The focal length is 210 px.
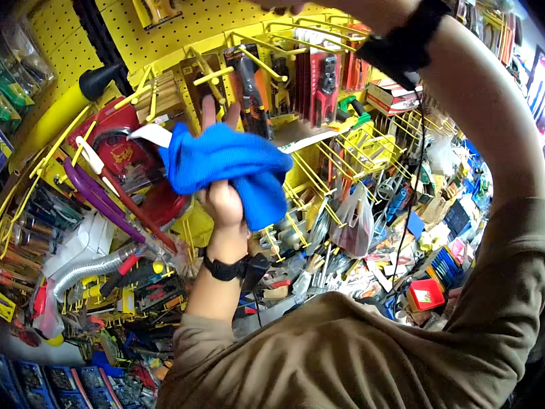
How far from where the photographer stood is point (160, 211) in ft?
1.640

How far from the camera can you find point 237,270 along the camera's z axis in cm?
31.9

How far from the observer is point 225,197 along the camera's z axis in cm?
23.7

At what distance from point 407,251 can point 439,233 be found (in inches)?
17.40

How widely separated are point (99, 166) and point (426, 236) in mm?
2166

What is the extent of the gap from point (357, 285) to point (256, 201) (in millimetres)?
1456

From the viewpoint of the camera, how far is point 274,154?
254mm

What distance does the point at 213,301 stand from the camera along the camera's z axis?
314mm

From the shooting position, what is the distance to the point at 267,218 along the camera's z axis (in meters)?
0.274

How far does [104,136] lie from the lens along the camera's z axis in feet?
1.035

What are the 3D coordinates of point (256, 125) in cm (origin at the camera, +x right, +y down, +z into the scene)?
(-4.1, -20.3, 51.6)

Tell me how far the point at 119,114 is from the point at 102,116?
0.132 feet

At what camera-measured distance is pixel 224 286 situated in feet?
1.048

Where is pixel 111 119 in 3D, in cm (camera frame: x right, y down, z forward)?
(-31.6, -16.6, 29.7)

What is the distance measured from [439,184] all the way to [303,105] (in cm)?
127.2

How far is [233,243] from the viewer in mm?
295

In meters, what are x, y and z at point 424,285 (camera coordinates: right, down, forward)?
(1.044, 0.554, 1.085)
